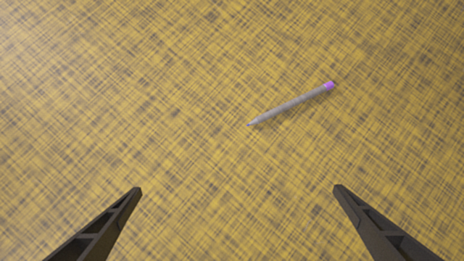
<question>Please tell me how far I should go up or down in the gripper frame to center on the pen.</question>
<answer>up by 2.0 centimetres</answer>
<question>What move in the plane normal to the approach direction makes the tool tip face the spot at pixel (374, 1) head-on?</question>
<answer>right by 15.3 centimetres / up by 11.5 centimetres</answer>
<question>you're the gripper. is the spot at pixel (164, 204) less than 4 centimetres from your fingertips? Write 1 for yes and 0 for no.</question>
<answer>0</answer>
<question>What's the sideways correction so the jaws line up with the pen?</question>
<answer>right by 5.3 centimetres</answer>
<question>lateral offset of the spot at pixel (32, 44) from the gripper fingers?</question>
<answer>left by 19.4 centimetres</answer>
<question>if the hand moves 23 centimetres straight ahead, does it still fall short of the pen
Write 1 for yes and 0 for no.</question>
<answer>0</answer>
